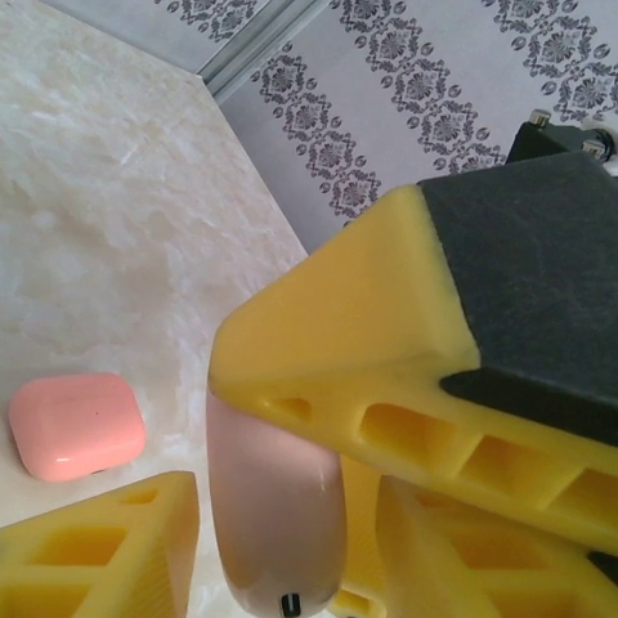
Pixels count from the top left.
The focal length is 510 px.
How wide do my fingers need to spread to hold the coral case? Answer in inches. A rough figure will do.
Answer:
2in
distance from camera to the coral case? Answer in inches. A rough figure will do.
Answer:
8in
